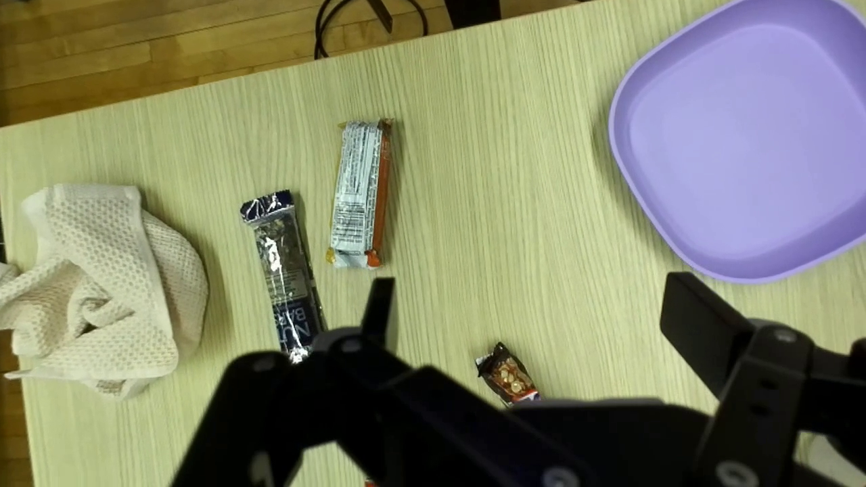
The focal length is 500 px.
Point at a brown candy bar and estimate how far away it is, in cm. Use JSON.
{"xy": [507, 375], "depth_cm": 38.1}
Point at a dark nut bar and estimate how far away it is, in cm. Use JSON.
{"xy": [285, 271], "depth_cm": 40.7}
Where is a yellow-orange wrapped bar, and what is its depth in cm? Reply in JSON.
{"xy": [358, 192], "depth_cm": 39.0}
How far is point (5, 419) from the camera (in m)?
1.426
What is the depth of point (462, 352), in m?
0.404
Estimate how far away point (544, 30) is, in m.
0.394
